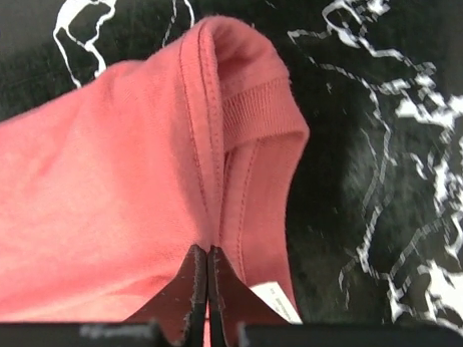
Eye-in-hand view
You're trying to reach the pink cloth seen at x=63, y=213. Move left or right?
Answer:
Left
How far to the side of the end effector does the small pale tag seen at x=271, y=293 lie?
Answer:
Right: 2.5 centimetres
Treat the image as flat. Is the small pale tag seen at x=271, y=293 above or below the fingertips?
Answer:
Below
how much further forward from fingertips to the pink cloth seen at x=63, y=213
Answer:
2.3 centimetres
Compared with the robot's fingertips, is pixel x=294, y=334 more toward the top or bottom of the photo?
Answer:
Bottom
